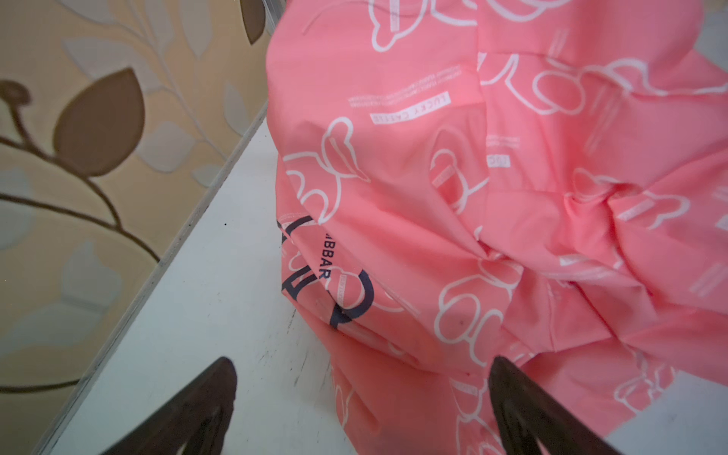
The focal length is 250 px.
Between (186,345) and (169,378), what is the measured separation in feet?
0.075

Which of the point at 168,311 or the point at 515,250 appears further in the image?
the point at 168,311

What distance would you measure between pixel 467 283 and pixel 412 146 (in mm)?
67

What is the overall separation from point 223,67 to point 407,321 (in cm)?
40.7

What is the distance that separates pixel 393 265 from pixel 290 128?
0.083 metres

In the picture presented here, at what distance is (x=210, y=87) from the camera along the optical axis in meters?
0.346

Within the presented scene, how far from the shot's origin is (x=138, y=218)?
0.941 feet

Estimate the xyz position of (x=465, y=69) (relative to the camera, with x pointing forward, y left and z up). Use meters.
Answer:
(0.117, -0.047, 0.068)

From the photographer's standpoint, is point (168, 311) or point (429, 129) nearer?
point (429, 129)

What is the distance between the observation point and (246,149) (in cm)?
32.1

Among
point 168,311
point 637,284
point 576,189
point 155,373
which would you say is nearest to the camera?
point 637,284

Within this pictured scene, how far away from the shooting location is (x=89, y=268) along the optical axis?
25.3 centimetres

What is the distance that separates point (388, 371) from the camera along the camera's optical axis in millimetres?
148

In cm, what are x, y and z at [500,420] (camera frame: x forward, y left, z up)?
(8.7, -4.7, -6.2)

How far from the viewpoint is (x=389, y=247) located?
0.442ft

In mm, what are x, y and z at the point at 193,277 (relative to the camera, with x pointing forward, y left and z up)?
(239, 160, -45)

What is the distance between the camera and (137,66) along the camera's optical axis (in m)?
0.266

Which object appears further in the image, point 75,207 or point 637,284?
point 75,207

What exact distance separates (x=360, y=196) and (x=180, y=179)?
0.308m

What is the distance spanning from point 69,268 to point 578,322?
1.335 ft

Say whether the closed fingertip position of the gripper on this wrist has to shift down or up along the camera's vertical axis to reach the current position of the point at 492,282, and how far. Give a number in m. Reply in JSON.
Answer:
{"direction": "up", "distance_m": 0.025}

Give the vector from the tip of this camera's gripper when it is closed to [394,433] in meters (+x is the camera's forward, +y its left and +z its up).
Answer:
(0.037, -0.017, -0.049)

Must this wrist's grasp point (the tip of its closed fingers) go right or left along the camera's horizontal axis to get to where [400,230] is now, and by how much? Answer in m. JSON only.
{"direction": "right", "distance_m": 0.020}

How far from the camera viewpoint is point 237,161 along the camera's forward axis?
31.1cm

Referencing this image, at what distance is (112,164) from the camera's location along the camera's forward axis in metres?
0.258

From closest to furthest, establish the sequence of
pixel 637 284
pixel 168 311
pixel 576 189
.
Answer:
pixel 637 284 → pixel 576 189 → pixel 168 311

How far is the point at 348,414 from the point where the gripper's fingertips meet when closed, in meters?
0.075
